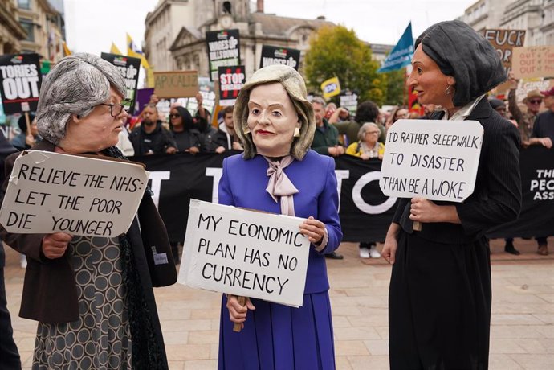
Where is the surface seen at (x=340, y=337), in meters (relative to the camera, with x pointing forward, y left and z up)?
(4.52, -0.55, -1.31)

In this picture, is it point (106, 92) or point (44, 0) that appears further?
point (44, 0)

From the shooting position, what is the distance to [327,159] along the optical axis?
2590mm

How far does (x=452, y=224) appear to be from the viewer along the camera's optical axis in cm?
243

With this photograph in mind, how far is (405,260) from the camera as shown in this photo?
8.41 ft

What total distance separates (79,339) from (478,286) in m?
1.81

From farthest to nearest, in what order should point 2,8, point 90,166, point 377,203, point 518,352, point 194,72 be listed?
point 2,8, point 194,72, point 377,203, point 518,352, point 90,166

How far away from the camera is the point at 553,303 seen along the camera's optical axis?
5.32 metres

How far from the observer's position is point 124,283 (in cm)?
242

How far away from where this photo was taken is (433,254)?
245cm

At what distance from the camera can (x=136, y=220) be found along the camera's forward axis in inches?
99.5

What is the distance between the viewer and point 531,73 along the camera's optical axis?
9547 millimetres

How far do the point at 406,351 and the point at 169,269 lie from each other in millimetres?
1221

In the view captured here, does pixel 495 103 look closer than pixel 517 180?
No

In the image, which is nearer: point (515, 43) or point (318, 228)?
point (318, 228)

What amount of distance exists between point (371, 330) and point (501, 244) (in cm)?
439

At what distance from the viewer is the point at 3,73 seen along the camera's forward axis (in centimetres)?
757

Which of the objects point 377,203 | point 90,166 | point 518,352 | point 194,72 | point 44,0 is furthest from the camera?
point 44,0

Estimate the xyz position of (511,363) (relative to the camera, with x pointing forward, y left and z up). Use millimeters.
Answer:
(3961, -1772, -1348)

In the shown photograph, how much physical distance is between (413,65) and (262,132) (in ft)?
2.67

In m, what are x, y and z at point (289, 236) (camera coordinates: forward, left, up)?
(2.33, -0.06, -0.23)

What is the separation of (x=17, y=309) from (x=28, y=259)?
11.8ft

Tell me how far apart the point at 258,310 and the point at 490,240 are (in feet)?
22.6
